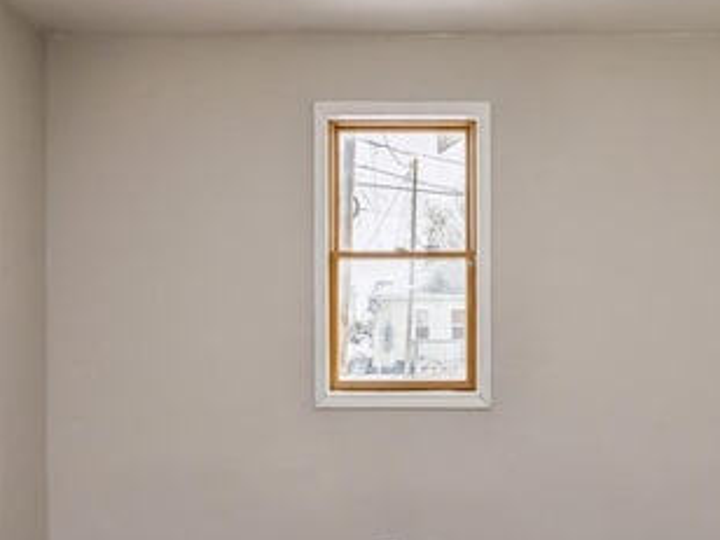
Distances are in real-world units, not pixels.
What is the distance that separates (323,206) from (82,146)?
3.70ft

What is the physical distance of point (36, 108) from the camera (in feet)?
13.4

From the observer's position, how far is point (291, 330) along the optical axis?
4.19 m

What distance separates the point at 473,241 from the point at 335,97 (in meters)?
0.91

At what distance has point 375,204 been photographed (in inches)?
171

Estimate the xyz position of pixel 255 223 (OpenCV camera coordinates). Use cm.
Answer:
(-48, -21, 422)

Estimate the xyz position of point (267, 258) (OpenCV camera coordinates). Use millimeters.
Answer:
(-424, -49, 4211)

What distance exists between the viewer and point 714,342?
4.27m

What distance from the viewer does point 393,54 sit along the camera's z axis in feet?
14.2

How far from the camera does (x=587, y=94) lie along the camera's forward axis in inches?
172

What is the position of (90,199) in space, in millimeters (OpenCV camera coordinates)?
(-1229, -316, 4175)

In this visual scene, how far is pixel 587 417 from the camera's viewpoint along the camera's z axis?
422 cm

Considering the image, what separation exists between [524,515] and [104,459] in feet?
6.36

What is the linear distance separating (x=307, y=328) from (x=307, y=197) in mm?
594

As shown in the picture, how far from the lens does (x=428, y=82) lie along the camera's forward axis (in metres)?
4.32

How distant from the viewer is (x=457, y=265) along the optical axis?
4331mm

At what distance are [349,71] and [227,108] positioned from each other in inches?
22.7

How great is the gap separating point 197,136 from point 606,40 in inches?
74.7
